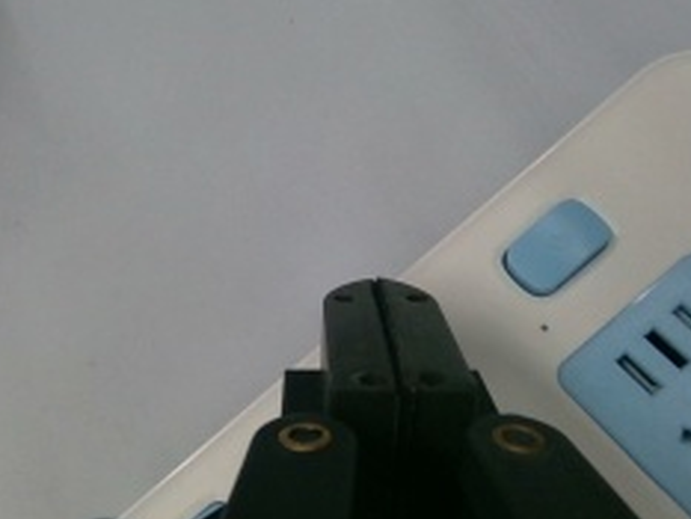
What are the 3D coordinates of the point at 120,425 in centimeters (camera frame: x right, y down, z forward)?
(-5.6, 4.1, 15.5)

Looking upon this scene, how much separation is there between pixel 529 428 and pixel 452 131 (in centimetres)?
10.6

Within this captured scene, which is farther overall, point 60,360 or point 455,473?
point 60,360

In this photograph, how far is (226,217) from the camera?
16.8 cm

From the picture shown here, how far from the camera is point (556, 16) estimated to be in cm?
16.9

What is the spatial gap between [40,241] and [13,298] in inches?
0.68

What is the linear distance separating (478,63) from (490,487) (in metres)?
0.129

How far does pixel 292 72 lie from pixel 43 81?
0.269ft

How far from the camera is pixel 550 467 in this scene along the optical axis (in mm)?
64

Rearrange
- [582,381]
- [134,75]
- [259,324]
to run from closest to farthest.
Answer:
1. [582,381]
2. [259,324]
3. [134,75]

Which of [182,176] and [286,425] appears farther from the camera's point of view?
[182,176]

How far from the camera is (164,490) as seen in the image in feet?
0.354

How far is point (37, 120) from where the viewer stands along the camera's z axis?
193 millimetres

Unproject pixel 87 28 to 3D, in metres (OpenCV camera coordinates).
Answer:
(-0.082, -0.073, 0.202)

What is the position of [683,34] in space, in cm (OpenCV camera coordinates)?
(8.0, -5.4, 16.0)

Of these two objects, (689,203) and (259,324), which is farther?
(259,324)

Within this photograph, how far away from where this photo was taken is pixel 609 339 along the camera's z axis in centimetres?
11.2

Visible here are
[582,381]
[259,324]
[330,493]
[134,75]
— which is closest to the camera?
[330,493]

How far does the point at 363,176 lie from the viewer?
164 mm

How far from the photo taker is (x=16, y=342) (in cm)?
16.8

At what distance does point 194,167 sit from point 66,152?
4.3cm

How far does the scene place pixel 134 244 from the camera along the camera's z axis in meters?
0.171

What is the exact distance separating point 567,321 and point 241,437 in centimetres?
6.0
